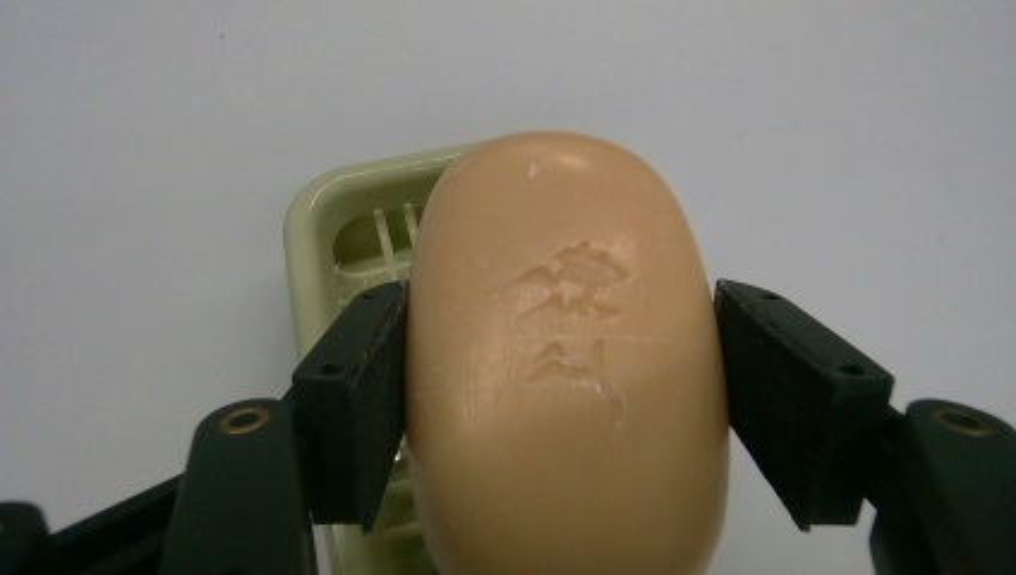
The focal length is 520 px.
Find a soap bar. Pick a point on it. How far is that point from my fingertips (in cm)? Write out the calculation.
Where the fingertips would meet: at (552, 322), depth ≈ 11.4 cm
Soap bar: at (566, 401), depth ≈ 7.7 cm
Forward = object depth − fingertip depth = 7.7 − 11.4 = -3.7 cm
Right of the fingertips ≈ -0.1 cm
Down from the fingertips ≈ 0.9 cm
Total distance = √(forward² + right² + down²) = √((-3.7)² + (-0.1)² + 0.9²) = 3.8 cm
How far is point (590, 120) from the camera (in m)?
0.21
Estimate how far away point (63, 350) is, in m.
0.16
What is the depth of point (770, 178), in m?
0.20
